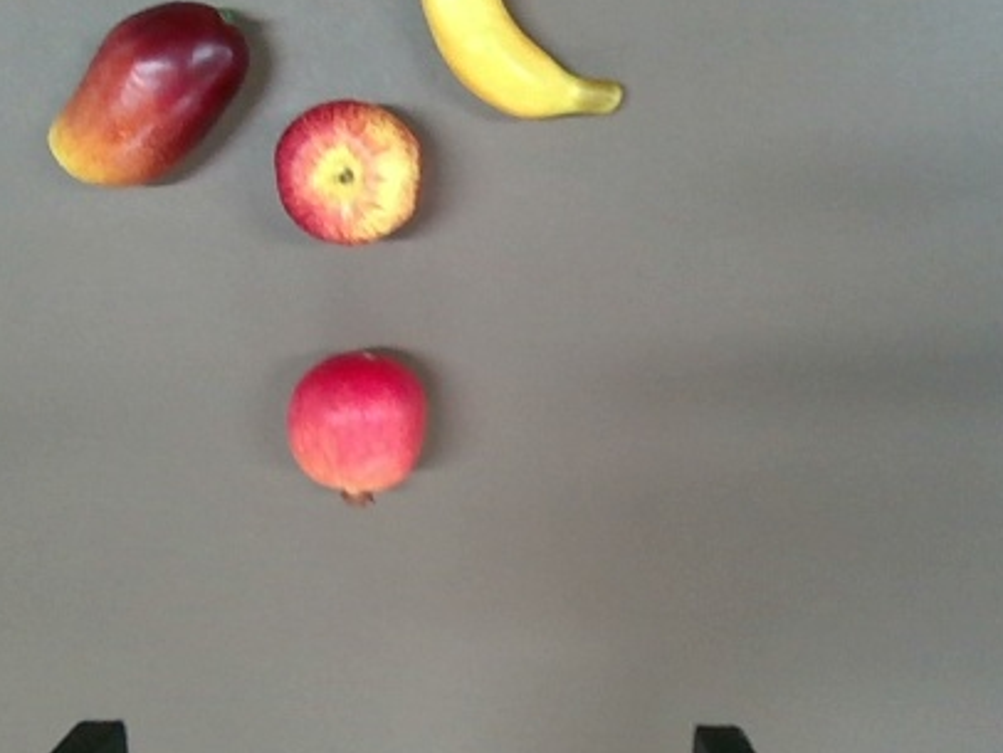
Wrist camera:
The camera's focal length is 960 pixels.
In the camera image, which way should you not move to go from the apple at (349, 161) toward the oblong dark red mango-like fruit at (169, 70), left or right?
[1] right [2] left

1

Suppose something hits the oblong dark red mango-like fruit at (169, 70) on the side next to the long curved yellow banana. Does the oblong dark red mango-like fruit at (169, 70) move left or right in the image?
[1] left [2] right

1

